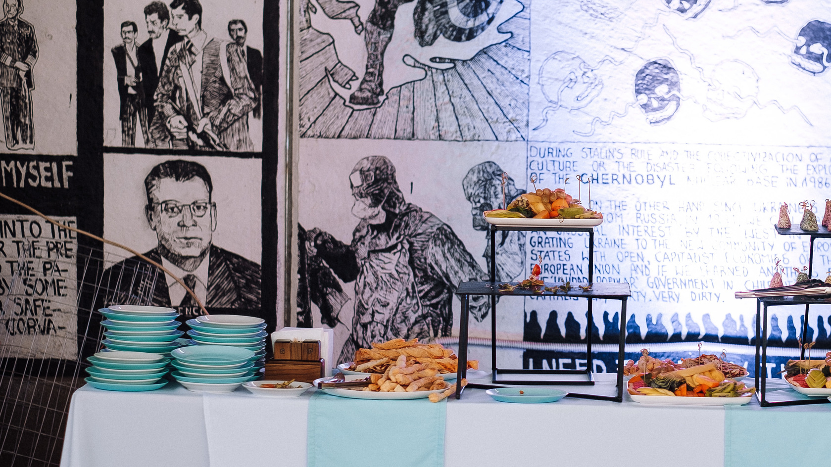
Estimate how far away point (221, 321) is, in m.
6.968
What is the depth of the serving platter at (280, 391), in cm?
674.7
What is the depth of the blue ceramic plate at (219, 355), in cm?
675.9
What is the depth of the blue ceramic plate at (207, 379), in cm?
682.0
